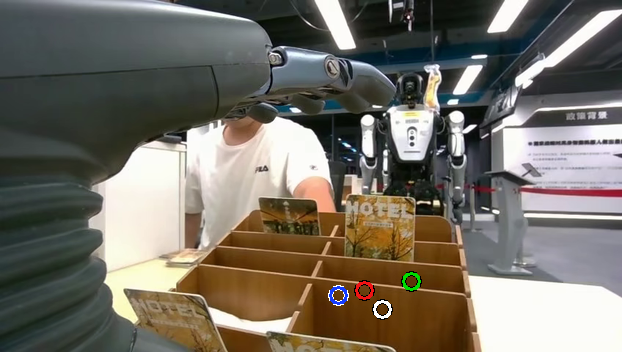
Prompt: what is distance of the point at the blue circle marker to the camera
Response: About 21.1 centimeters.

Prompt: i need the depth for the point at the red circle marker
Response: About 20.5 centimeters.

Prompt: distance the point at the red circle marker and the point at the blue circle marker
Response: About 1.8 centimeters.

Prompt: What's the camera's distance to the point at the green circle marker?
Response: About 22.1 centimeters.

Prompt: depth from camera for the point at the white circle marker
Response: About 20.1 centimeters.

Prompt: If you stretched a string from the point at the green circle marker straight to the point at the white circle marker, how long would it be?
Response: About 3.3 centimeters.

